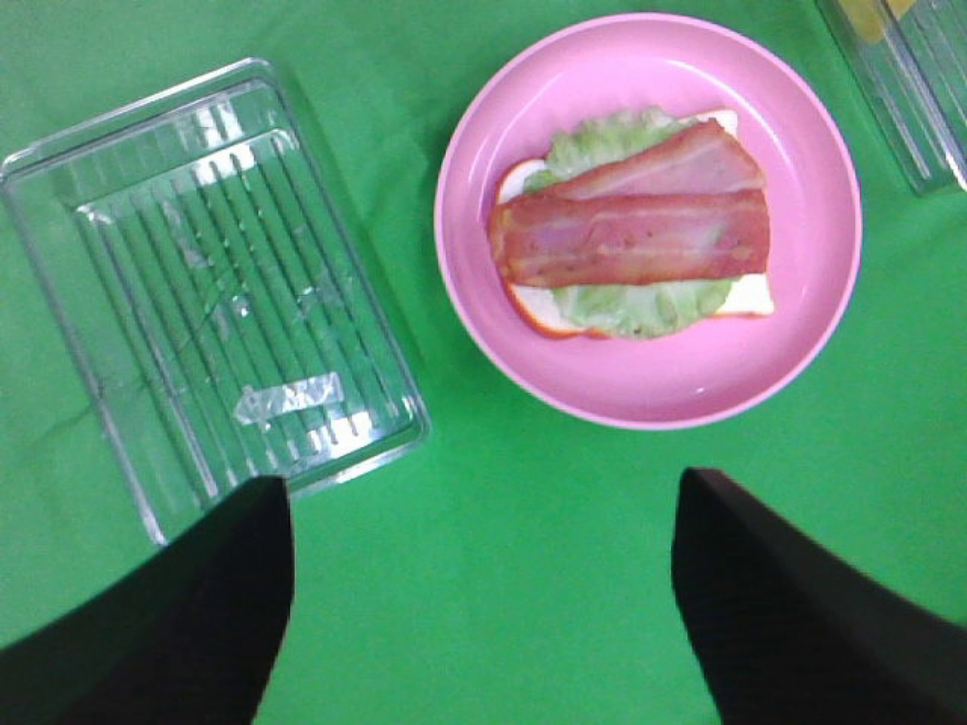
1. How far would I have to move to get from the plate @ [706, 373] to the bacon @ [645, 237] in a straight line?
Around 7.9 centimeters.
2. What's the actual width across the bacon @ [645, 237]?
Around 4.2 centimeters.
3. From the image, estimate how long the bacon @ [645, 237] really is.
Around 13.5 centimeters.
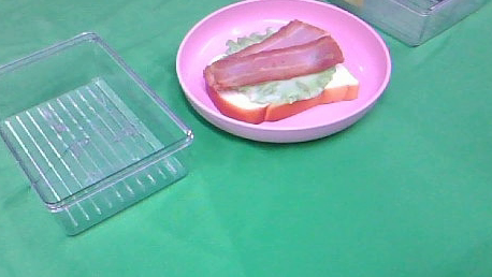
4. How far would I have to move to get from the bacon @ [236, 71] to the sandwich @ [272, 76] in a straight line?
Around 3.5 centimeters.
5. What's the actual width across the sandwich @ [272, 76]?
Around 13.6 centimeters.
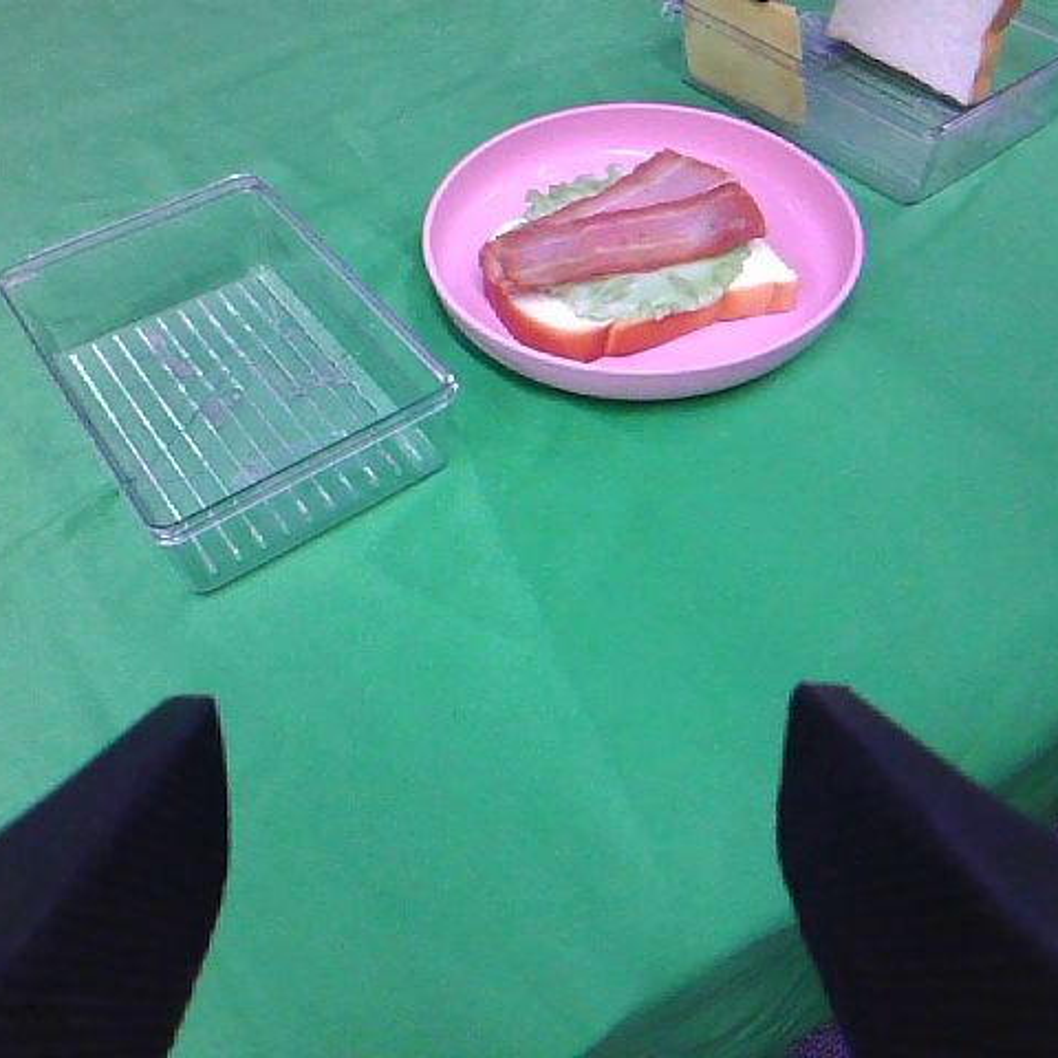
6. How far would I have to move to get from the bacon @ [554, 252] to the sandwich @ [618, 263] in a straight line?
Around 3.1 centimeters.
